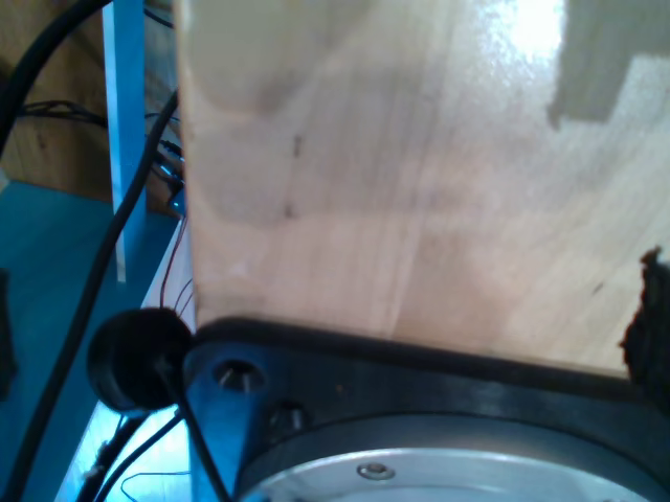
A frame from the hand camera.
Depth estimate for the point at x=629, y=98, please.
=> 9cm.
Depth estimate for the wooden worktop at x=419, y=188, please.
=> 11cm.
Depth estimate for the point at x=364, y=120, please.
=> 10cm.
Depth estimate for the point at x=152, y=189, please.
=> 109cm.
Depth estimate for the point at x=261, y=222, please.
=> 12cm.
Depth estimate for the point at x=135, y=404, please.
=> 14cm.
